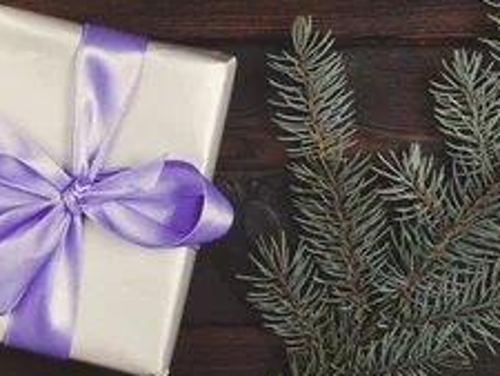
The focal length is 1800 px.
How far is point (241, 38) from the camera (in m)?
0.840
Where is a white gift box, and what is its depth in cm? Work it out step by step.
Pixel: (45, 114)
Endpoints: (72, 354), (81, 30)
Span in pixels = √((81 − 72)² + (354 − 30)²) = 324 px
Actual span ≈ 14.1 cm
Distance = focal length × actual span / span in pixels = 1800 × 14.1 / 324 = 78.3 cm
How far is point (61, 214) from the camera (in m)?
0.771
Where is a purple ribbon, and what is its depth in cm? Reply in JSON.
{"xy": [54, 190], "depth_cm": 77.0}
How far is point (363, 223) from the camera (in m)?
0.821
